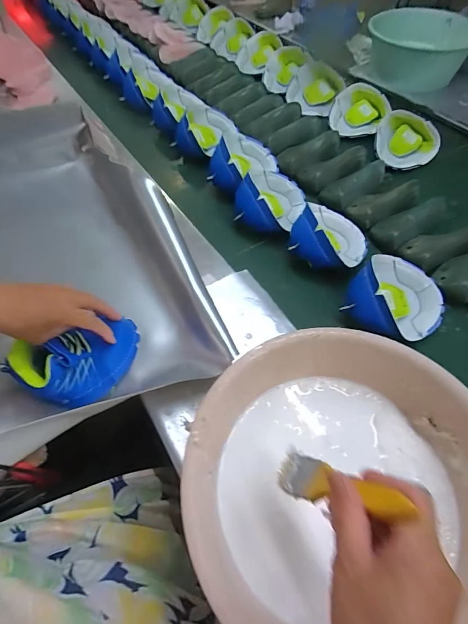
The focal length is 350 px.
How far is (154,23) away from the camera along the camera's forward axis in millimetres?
1293

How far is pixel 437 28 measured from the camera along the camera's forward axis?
101.5 cm

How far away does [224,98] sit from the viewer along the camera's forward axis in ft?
3.29

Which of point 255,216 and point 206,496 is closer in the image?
point 206,496

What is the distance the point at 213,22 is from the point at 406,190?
1.11 m

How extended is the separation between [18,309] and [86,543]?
271 mm

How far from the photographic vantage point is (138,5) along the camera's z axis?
1447mm

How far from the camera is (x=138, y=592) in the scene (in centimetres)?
33.6

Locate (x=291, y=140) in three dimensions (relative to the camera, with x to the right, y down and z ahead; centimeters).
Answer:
(14.6, -43.2, 88.1)

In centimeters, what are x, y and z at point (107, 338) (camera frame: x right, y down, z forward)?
(-17.4, 3.7, 48.1)

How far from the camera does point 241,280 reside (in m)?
0.61

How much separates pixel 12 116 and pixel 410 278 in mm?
829

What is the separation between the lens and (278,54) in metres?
1.10

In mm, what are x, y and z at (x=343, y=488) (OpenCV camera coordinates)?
(78, 126, 249)

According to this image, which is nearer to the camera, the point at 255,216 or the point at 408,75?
the point at 255,216

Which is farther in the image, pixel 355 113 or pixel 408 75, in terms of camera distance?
pixel 408 75

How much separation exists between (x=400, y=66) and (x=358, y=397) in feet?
3.74

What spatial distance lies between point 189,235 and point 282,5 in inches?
54.76

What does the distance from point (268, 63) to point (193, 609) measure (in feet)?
4.42

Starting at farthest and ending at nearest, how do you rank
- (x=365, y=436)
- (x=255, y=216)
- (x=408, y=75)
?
1. (x=408, y=75)
2. (x=255, y=216)
3. (x=365, y=436)

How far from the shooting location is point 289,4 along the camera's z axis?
4.763 ft

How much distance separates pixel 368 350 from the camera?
0.41 metres

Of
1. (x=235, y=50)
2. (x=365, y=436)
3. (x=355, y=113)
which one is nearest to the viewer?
(x=365, y=436)
